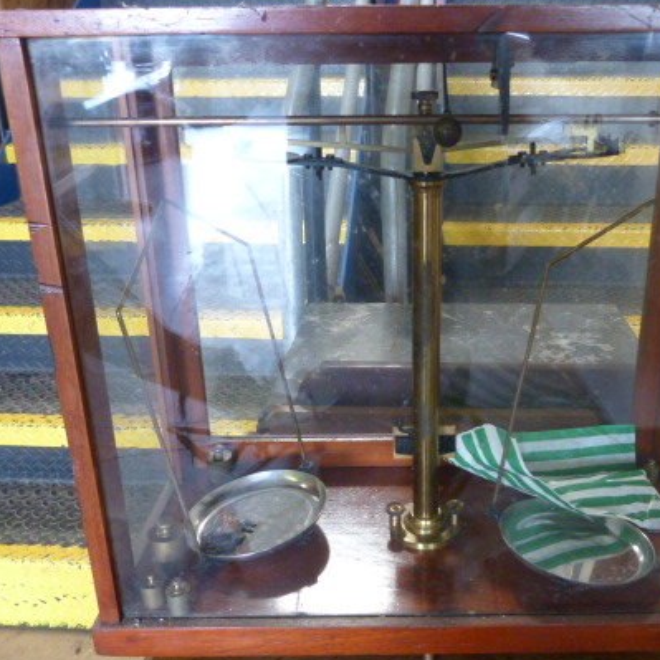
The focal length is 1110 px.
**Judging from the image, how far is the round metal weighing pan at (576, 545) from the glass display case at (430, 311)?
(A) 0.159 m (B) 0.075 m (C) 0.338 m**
(A) 0.159 m

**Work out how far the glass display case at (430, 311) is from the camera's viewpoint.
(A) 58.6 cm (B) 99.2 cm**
(A) 58.6 cm

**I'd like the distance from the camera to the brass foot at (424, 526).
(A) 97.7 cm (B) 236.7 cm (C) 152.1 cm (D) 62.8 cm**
(D) 62.8 cm

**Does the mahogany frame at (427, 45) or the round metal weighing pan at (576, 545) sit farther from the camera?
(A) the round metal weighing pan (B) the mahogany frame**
(A) the round metal weighing pan

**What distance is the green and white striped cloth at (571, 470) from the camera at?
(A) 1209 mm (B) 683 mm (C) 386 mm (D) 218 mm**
(B) 683 mm

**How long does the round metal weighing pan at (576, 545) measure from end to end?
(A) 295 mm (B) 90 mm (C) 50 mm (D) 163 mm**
(B) 90 mm

